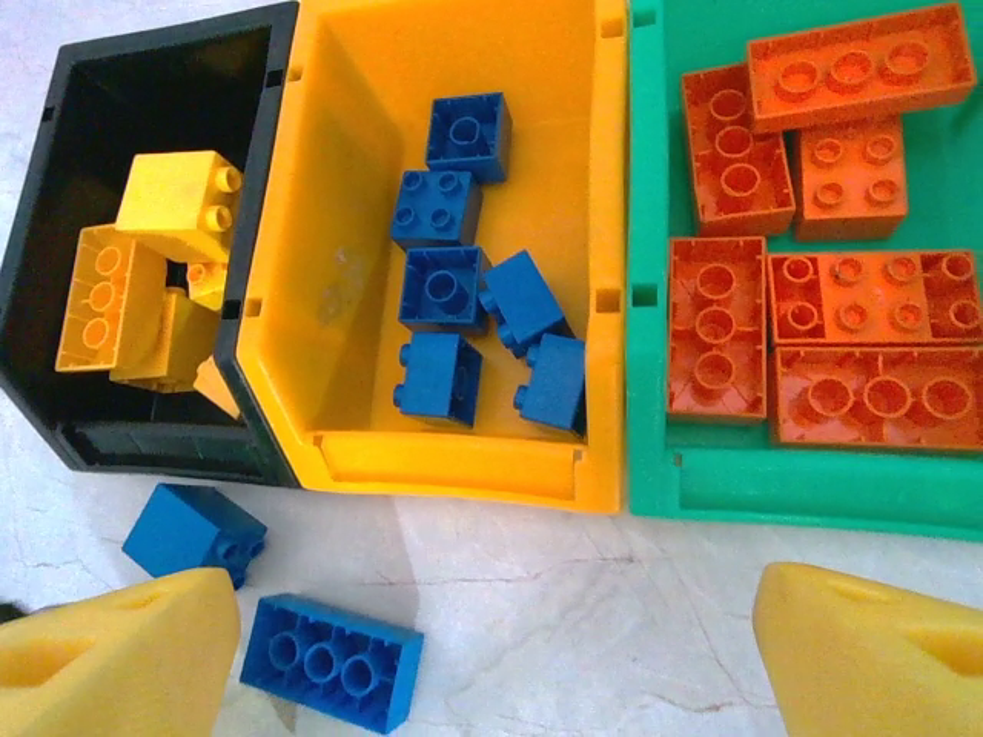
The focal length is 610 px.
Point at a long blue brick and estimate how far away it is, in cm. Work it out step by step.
Pixel: (330, 665)
Opposite edges: (251, 637), (414, 686)
Apparent size = √((414 - 251)² + (686 - 637)²) = 170 px
Real size ≈ 6.7 cm
Depth = focal length × real size / apparent size = 610 × 6.7 / 170 = 24.0 cm
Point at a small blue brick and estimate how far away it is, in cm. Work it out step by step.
Pixel: (192, 530)
Opposite edges: (143, 510), (248, 569)
Apparent size = √((248 - 143)² + (569 - 510)²) = 120 px
Real size ≈ 4.9 cm
Depth = focal length × real size / apparent size = 610 × 4.9 / 120 = 24.9 cm
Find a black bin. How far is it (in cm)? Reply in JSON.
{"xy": [92, 446], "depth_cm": 25.9}
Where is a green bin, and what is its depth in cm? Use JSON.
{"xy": [653, 478], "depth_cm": 17.9}
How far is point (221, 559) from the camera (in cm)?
24.2
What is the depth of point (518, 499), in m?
0.204
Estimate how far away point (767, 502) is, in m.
0.176
